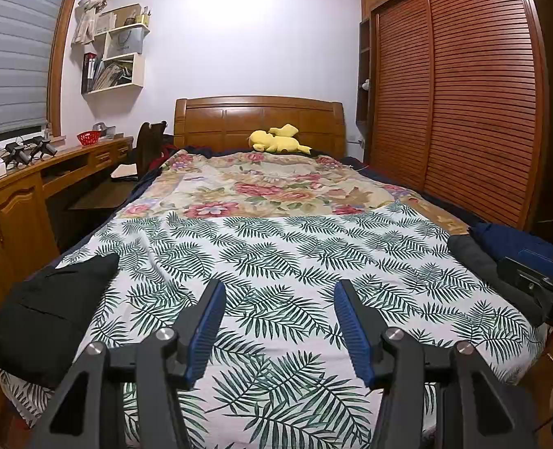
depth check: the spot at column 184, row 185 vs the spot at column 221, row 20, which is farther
spot at column 221, row 20
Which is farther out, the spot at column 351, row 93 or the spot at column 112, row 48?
spot at column 351, row 93
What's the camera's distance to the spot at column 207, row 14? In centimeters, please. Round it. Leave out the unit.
159
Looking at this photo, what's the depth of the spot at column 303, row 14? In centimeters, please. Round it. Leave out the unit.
170
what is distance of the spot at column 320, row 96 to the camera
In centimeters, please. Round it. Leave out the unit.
206
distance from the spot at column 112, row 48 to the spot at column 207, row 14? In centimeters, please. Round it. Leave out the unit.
89
